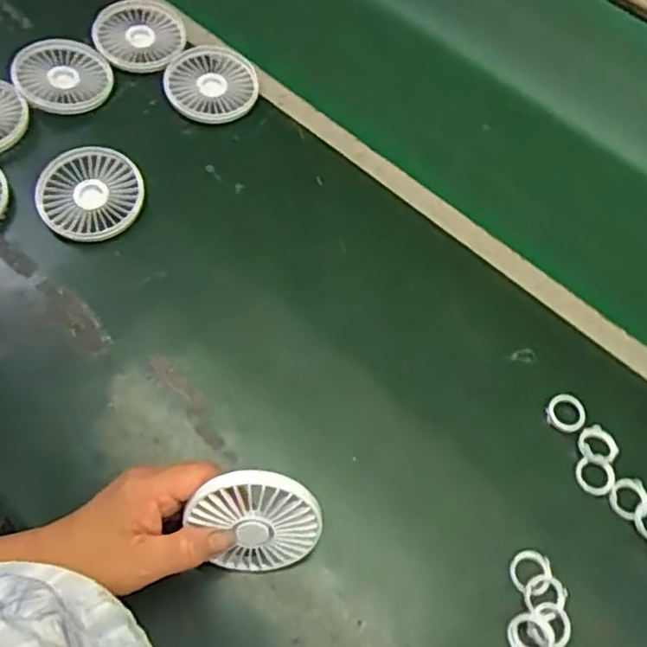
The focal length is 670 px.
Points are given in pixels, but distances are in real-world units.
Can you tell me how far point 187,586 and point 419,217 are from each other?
1.184ft

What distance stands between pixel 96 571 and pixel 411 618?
0.695 ft

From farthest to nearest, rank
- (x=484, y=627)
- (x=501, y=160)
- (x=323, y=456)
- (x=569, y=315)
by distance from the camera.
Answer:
(x=501, y=160) > (x=569, y=315) > (x=323, y=456) > (x=484, y=627)

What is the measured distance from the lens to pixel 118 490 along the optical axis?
0.41 metres

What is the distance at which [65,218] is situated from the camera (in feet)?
1.88

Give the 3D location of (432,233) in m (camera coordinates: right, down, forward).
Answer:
(0.098, -0.081, 0.603)

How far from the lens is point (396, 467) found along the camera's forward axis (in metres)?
0.51

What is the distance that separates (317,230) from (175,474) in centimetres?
26.8

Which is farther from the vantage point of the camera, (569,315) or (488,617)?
(569,315)

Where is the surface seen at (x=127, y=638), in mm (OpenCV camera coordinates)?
(-108, 174, 370)

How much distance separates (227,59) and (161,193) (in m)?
0.17

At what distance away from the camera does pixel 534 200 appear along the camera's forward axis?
65.5 cm

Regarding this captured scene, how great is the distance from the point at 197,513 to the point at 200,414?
103mm

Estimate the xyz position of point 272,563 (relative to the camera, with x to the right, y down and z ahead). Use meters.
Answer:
(-0.035, 0.165, 0.462)

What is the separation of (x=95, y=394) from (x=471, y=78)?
49.0 centimetres

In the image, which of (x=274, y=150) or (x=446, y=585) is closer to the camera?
(x=446, y=585)

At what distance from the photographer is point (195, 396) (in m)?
0.52

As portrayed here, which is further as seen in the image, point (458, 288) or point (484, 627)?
point (458, 288)

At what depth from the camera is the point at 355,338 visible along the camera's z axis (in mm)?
563

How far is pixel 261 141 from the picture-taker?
0.64 meters

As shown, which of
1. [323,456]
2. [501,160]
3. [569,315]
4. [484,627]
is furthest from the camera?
[501,160]

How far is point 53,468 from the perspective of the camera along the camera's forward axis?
48.4 cm

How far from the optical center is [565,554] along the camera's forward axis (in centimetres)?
47.9
